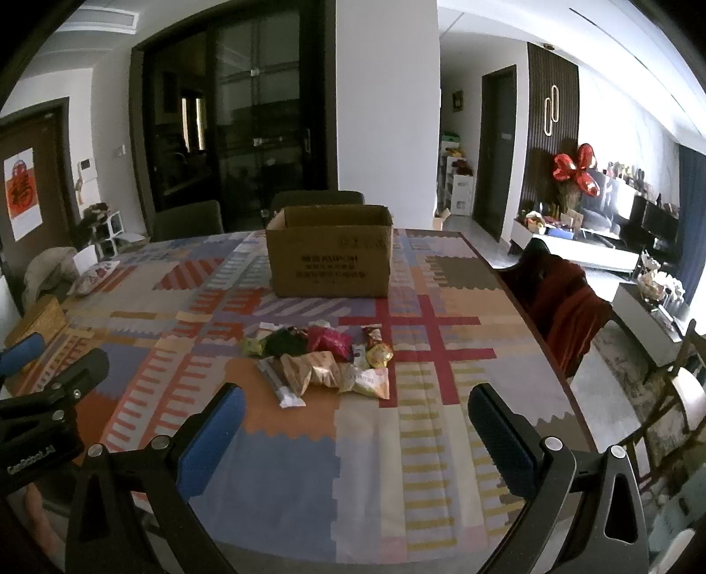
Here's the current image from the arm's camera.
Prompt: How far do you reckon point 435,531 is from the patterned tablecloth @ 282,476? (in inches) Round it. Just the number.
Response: 7

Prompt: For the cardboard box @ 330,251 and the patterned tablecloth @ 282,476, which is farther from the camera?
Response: cardboard box

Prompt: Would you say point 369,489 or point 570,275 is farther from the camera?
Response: point 570,275

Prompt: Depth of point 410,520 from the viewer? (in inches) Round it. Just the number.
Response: 8

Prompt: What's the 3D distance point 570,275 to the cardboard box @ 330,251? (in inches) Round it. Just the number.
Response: 23

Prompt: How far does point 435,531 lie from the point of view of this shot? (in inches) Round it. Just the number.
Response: 8

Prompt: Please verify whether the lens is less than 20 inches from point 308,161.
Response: no

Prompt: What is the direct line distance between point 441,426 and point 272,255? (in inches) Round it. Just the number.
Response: 16

